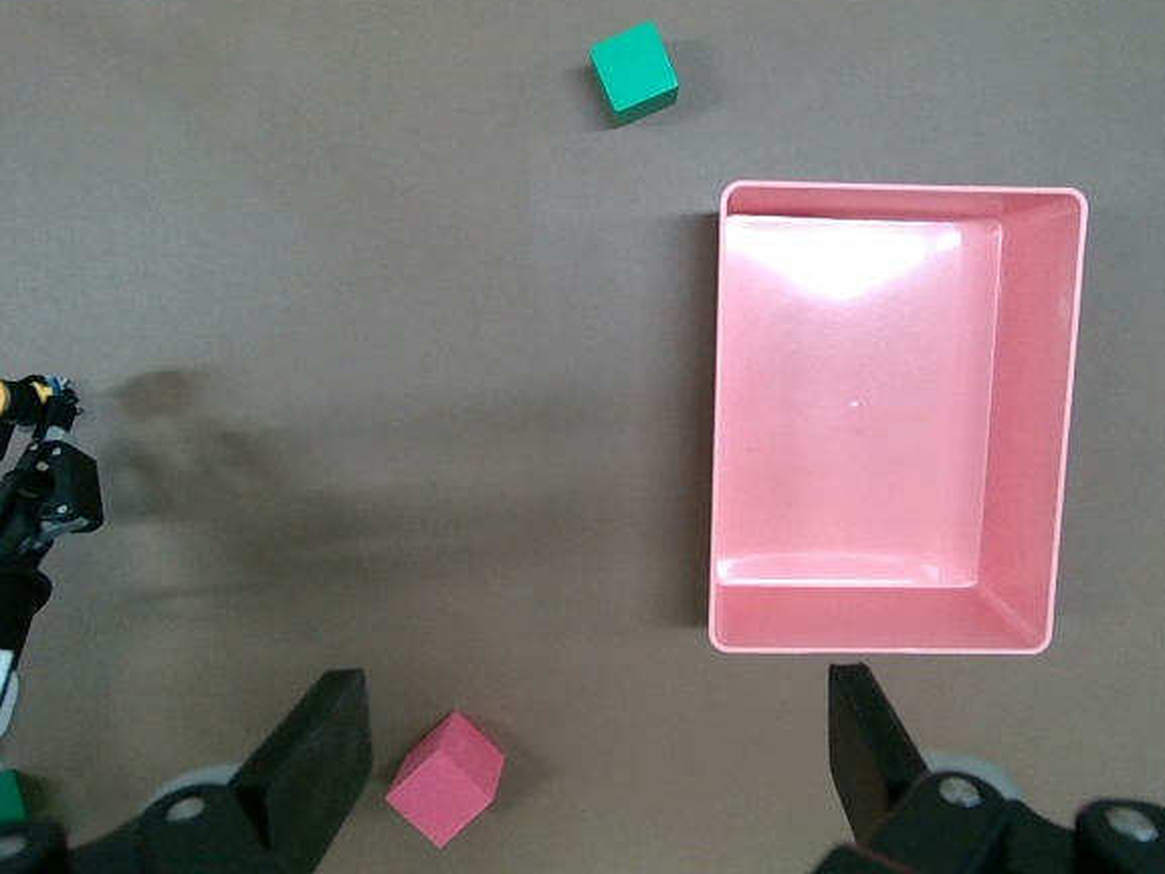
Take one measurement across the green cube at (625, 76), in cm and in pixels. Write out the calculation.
Actual size: about 5.1 cm
Edge pixels: (601, 87), (669, 59)
Apparent size = sqrt((669 - 601)^2 + (87 - 59)^2) = 74 px
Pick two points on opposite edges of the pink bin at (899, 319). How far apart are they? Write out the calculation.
Actual size: about 25.2 cm
Edge pixels: (715, 414), (1066, 424)
Apparent size = sqrt((1066 - 715)^2 + (424 - 414)^2) = 351 px
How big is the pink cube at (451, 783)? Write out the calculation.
Actual size: about 7.5 cm
Edge pixels: (414, 748), (482, 811)
Apparent size = sqrt((482 - 414)^2 + (811 - 748)^2) = 93 px
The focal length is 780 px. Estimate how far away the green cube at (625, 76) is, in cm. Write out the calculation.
Depth = focal length * actual size / apparent size = 780 * 5.1 / 74 = 53.8 cm
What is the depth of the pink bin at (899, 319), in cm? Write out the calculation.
Depth = focal length * actual size / apparent size = 780 * 25.2 / 351 = 56.0 cm
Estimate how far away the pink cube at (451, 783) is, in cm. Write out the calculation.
Depth = focal length * actual size / apparent size = 780 * 7.5 / 93 = 62.9 cm
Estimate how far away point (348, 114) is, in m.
0.595
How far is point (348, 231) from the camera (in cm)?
60.7
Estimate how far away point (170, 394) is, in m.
0.623
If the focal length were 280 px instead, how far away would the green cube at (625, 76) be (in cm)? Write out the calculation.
Depth = focal length * actual size / apparent size = 280 * 5.1 / 74 = 19.3 cm
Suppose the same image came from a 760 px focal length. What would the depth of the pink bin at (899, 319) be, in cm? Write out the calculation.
Depth = focal length * actual size / apparent size = 760 * 25.2 / 351 = 54.6 cm
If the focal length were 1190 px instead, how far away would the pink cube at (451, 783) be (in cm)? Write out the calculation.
Depth = focal length * actual size / apparent size = 1190 * 7.5 / 93 = 96.0 cm
